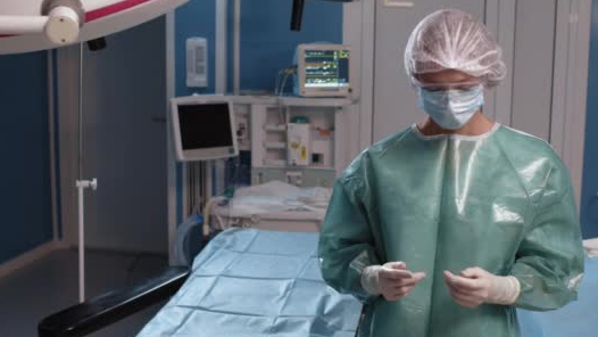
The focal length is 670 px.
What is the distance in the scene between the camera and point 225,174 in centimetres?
419

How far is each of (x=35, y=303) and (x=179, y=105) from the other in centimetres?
162

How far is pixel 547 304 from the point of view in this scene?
1316mm

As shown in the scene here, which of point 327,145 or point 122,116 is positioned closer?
point 327,145

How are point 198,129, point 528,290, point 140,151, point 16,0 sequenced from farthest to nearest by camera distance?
point 140,151
point 198,129
point 528,290
point 16,0

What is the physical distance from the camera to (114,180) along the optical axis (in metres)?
5.23

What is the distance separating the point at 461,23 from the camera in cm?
135

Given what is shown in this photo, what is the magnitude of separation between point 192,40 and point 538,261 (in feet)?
10.1

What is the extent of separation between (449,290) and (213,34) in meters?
3.10

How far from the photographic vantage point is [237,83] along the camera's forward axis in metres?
4.20

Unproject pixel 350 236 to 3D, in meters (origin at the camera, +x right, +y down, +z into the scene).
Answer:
(0.11, 0.15, 1.46)

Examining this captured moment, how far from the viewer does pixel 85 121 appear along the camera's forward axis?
5245 millimetres

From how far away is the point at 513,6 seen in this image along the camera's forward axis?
4.01 meters

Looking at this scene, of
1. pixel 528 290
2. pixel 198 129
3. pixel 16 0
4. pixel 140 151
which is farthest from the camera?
pixel 140 151

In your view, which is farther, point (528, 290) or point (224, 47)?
point (224, 47)

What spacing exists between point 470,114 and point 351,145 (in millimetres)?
2895

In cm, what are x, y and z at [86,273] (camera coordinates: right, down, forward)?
(-150, 74, 478)

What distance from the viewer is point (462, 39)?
132 cm

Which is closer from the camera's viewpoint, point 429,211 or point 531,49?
point 429,211

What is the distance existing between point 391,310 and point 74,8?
0.99 metres

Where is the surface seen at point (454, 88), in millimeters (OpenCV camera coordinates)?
(307, -159, 1317)

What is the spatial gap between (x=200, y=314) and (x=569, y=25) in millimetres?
3006

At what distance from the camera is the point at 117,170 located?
5.21 m
